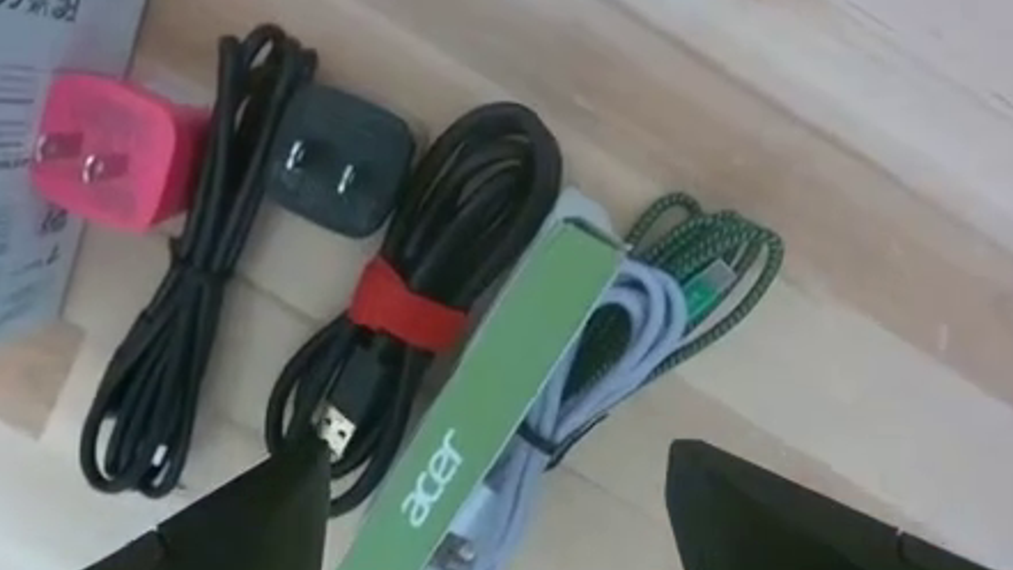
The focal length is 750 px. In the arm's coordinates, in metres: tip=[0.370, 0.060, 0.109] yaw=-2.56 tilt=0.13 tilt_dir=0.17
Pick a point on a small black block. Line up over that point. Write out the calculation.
Small black block: at (336, 162)
Going straight down, the gripper lands at: (508, 377)
Offset right in the image: about -0.043 m
Offset up in the image: about 0.036 m
Image right, in the arm's axes = (cos(yaw), sin(yaw)) = (cos(-2.56), sin(-2.56)) = (-0.836, -0.549)
Image up, in the arm's axes = (-sin(yaw), cos(yaw)) = (0.549, -0.836)
Move = offset right * image right + offset up * image up = -0.043 * (-0.836, -0.549) + 0.036 * (0.549, -0.836) = (0.056, -0.006) m
New position = tip + move = (0.370, 0.060) + (0.056, -0.006) = (0.426, 0.054) m
Length of the move = sqrt(0.056^2 + (-0.006)^2) = 0.056 m
Lined up before the move (within 0.02 m)? 0.056 >= 0.02, so no
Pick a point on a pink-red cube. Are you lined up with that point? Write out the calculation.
Pink-red cube: at (106, 150)
Going straight down, the gripper lands at: (508, 377)
Offset right in the image: about -0.102 m
Offset up in the image: about 0.038 m
Image right, in the arm's axes = (cos(yaw), sin(yaw)) = (cos(-2.56), sin(-2.56)) = (-0.836, -0.549)
Image up, in the arm's axes = (-sin(yaw), cos(yaw)) = (0.549, -0.836)
Move = offset right * image right + offset up * image up = -0.102 * (-0.836, -0.549) + 0.038 * (0.549, -0.836) = (0.106, 0.024) m
New position = tip + move = (0.370, 0.060) + (0.106, 0.024) = (0.476, 0.084) m
Length of the move = sqrt(0.106^2 + 0.024^2) = 0.109 m
Lined up (within 0.02 m)? 0.109 >= 0.02, so no
